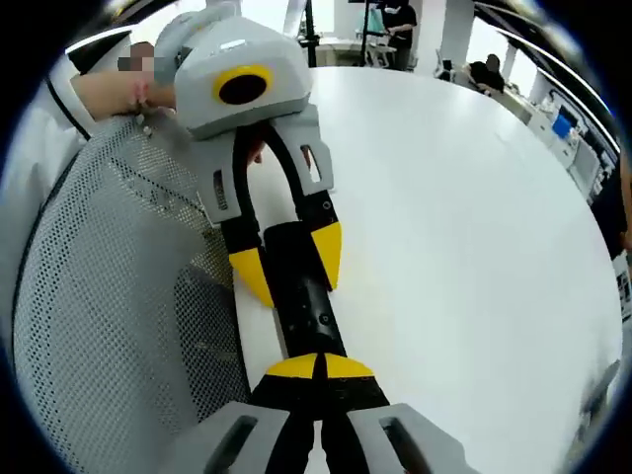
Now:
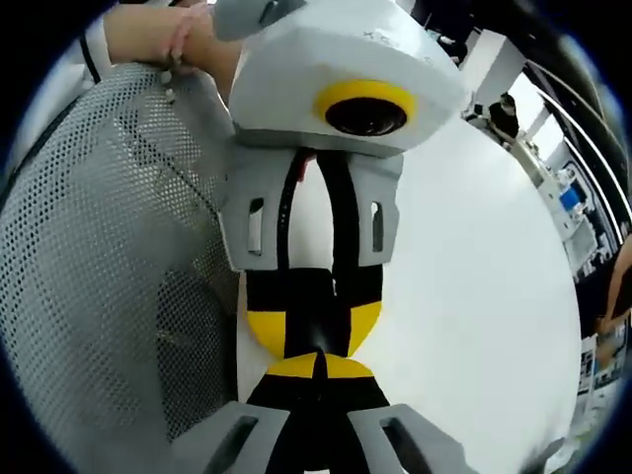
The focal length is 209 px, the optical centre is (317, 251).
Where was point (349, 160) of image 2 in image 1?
[273, 124]
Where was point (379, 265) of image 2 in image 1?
[324, 191]
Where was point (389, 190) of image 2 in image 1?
[313, 134]
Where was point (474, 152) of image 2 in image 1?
[441, 100]
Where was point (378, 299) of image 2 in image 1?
[338, 224]
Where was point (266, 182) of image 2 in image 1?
[220, 159]
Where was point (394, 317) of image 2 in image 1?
[376, 250]
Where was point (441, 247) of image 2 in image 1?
[415, 182]
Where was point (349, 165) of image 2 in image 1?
[275, 128]
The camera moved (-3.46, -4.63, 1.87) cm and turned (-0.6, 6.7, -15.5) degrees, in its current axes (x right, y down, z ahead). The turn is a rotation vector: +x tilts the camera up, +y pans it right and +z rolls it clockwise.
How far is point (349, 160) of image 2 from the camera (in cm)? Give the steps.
Same point in image 1: (273, 124)
Lens distortion: too large to triangulate
Estimated depth: about 9.2 cm
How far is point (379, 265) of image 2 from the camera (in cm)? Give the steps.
Same point in image 1: (324, 191)
Lens distortion: small
With the camera's turn undone = (324, 191) rotated by (0.6, -6.7, 15.5) degrees = (316, 190)
Parallax in y = 190 - 265 = -75 px
Pixels from centre = 190 - 251 = -61 px
Depth = (focal length * move down - pixels from centre * move ahead) / parallax = (209 * (-4.63) - (-61) * 1.87) / (-75) = (-967.67 - (-114.07)) / (-75) = -853.6 / (-75) = 11.4 cm
